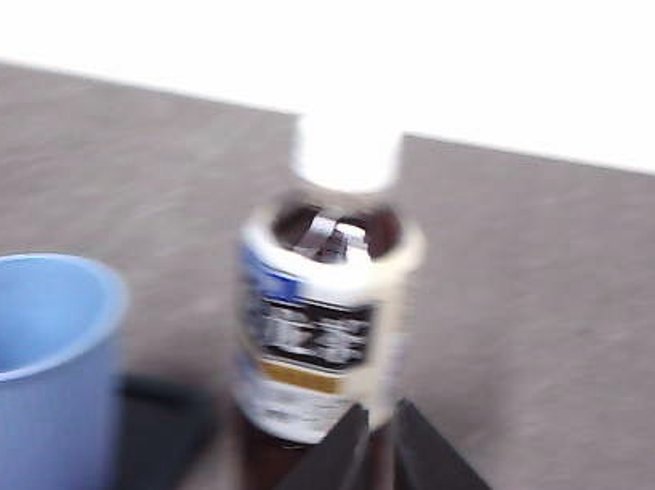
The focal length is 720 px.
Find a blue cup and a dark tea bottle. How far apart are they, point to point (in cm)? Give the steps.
Blue cup: pixel (0, 353), depth ≈ 32.8 cm
Dark tea bottle: pixel (330, 255), depth ≈ 22.3 cm
Offset across the image ≈ 16.2 cm
Depth offset = 32.8 − 22.3 = 10.5 cm
Straight-line distance = √(offset across the image² + depth offset²) = √(16.2² + 10.5²) = 19.3 cm
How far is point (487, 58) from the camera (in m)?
0.69
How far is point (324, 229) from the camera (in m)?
0.23
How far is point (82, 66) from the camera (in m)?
0.79
